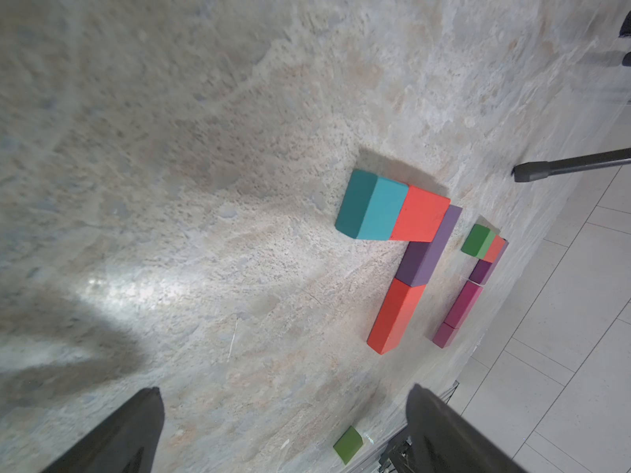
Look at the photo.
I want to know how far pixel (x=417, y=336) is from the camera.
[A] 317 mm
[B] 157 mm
[A] 317 mm
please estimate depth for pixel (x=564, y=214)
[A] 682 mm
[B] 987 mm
[A] 682 mm
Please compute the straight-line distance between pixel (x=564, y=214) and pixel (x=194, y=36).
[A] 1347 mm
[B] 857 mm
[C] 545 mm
[B] 857 mm
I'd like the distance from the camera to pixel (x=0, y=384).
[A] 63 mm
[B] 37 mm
[A] 63 mm
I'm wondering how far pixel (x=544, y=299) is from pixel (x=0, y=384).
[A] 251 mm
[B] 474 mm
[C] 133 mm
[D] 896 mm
[D] 896 mm
